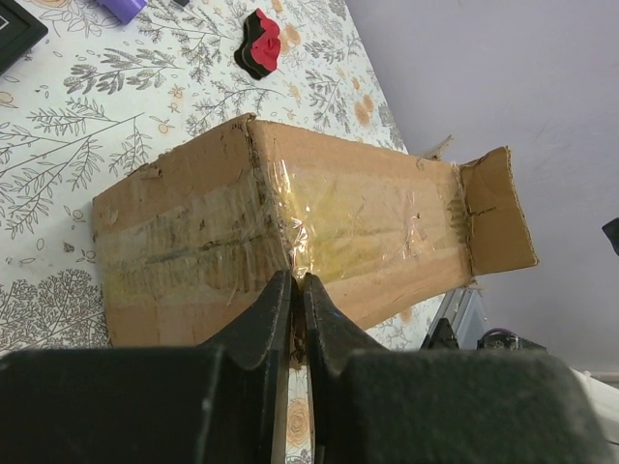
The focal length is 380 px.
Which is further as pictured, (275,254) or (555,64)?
(555,64)

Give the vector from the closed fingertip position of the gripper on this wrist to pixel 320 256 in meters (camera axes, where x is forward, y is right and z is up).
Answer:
(0.008, 0.009, 0.009)

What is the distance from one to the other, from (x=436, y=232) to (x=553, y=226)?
54.2cm

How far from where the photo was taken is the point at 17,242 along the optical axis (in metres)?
0.224

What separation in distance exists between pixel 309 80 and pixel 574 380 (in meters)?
0.515

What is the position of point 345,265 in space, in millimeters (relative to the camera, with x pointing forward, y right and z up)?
(171, 20, -13)

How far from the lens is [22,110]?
0.242 metres

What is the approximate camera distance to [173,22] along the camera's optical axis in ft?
1.148

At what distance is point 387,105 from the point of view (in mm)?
669

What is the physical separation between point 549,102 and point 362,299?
0.597m

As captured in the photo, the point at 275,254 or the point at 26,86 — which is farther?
the point at 26,86

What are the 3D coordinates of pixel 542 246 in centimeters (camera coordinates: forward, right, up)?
(68.7, 43.9, -1.9)

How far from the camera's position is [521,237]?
272 millimetres

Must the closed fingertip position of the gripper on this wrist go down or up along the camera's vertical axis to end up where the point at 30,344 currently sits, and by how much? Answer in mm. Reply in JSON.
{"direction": "down", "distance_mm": 45}

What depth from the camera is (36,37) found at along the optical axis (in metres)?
0.237

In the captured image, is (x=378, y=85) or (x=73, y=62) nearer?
(x=73, y=62)

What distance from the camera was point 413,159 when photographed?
246 millimetres

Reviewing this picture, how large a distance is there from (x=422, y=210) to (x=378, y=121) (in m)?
0.428

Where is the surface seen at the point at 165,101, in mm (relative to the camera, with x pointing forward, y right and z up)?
(325, -117, 116)

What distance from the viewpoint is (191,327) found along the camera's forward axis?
0.179 meters

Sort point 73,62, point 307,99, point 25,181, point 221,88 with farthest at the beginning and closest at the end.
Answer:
point 307,99 > point 221,88 > point 73,62 > point 25,181

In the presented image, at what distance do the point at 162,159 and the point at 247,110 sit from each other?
237 millimetres

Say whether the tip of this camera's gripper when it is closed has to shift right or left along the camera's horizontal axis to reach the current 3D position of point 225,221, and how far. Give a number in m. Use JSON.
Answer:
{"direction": "left", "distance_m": 0.030}

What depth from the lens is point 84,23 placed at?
28.5 cm

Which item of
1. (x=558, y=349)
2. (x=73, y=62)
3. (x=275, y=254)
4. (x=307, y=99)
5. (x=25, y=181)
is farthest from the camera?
(x=558, y=349)

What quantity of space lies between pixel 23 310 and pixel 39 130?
0.383 feet

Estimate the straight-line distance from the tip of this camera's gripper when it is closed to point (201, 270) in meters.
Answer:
0.048
